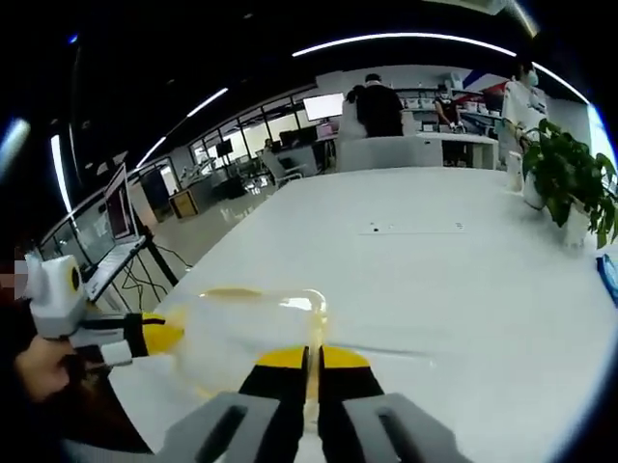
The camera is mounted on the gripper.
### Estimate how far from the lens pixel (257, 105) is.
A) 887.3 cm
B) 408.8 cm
B) 408.8 cm

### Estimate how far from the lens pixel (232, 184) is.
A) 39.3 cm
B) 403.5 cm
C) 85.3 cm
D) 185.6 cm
B) 403.5 cm

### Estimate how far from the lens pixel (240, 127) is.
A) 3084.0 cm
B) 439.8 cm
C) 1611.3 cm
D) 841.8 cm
B) 439.8 cm

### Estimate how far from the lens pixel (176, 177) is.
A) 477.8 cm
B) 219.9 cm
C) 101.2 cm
A) 477.8 cm

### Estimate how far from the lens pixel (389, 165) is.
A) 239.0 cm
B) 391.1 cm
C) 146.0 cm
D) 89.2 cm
D) 89.2 cm

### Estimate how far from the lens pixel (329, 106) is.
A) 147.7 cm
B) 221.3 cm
B) 221.3 cm

